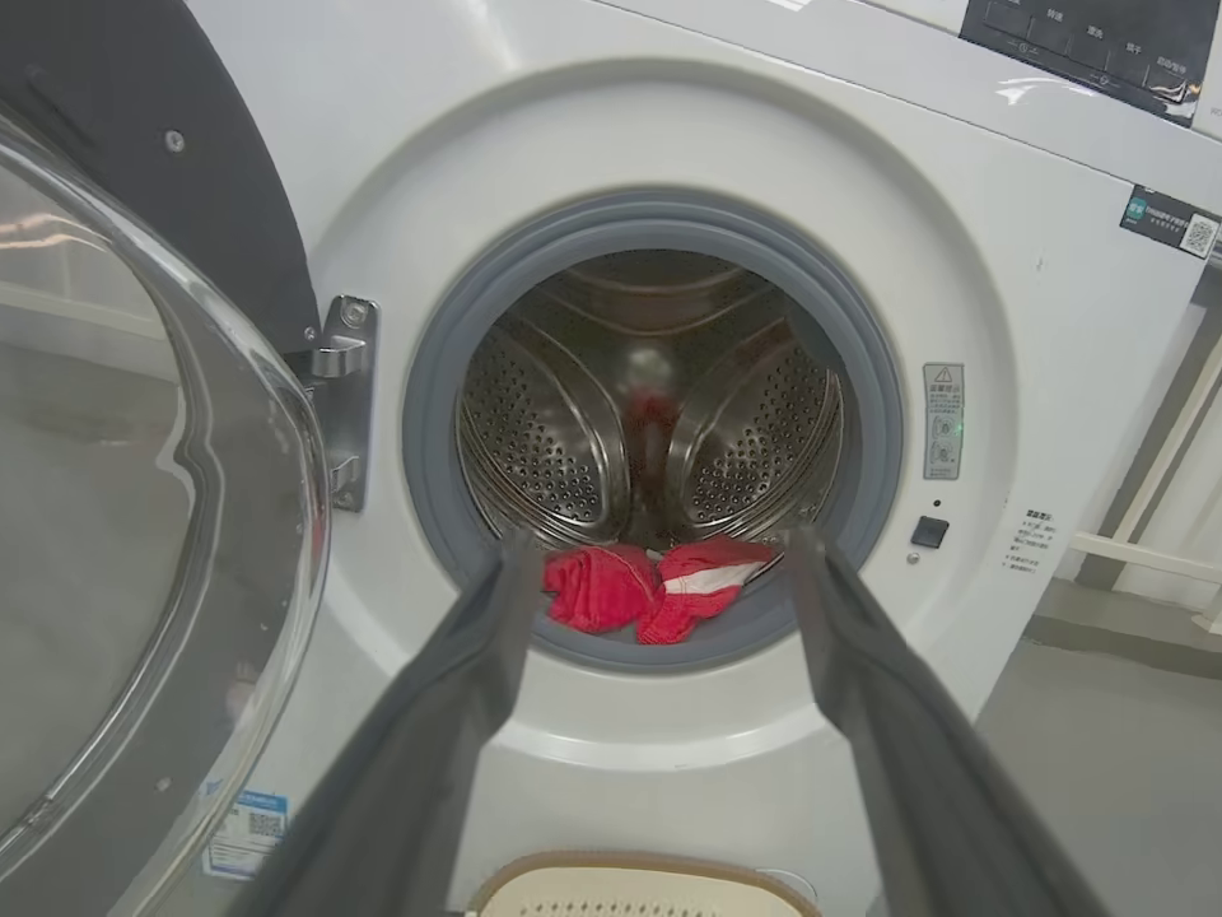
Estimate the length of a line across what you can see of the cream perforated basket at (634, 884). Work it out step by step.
Actual span ≈ 24.9 cm
Edge pixels: (485, 884), (784, 884)
Span in pixels = 784 - 485 = 299 px
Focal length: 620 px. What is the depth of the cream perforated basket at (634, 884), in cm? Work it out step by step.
Depth = focal length · actual span / span in pixels = 620 · 24.9 / 299 = 51.6 cm
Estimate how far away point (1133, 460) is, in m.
1.458
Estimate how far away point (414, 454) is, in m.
0.404
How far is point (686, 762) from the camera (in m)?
0.494
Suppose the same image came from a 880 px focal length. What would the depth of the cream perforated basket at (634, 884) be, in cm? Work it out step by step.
Depth = focal length · actual span / span in pixels = 880 · 24.9 / 299 = 73.3 cm
